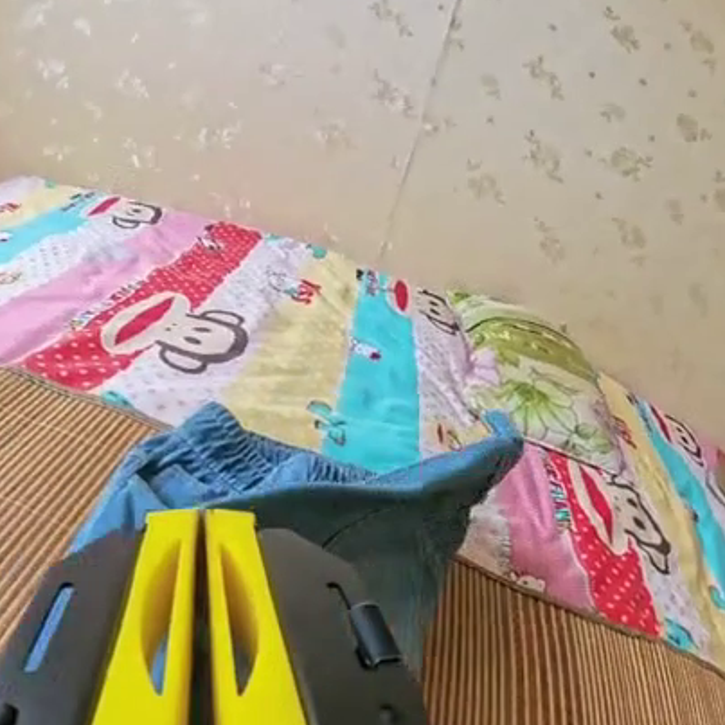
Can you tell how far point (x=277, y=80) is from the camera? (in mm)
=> approx. 1067 millimetres
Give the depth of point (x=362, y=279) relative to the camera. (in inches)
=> approx. 43.8 inches
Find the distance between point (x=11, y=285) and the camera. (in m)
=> approx. 0.634 metres
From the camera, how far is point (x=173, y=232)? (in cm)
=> approx. 101.7 centimetres
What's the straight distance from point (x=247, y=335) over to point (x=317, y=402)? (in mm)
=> approx. 162 millimetres
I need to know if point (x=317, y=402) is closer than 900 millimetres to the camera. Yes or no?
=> yes
